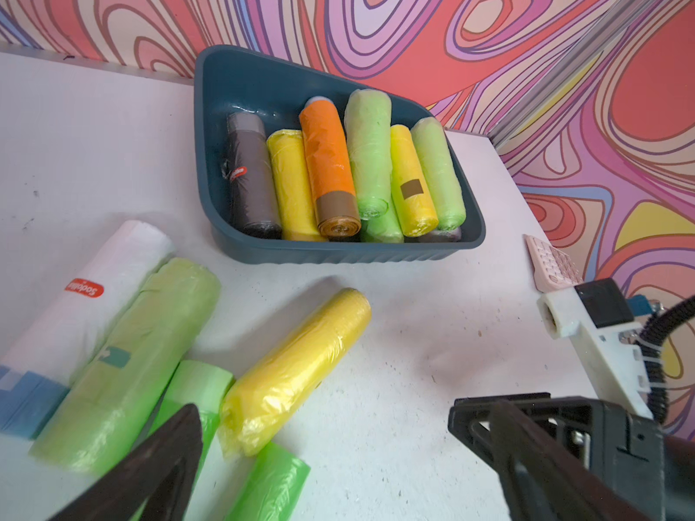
Relative to the white roll near [11, 404], the pale green roll near [428, 133] in camera depth is farther.
toward the dark teal storage box near [246, 80], the camera-relative depth direction for the white roll near [11, 404]: farther
With the yellow roll near [266, 395] as reference, camera depth of the dark teal storage box near [246, 80]: farther.
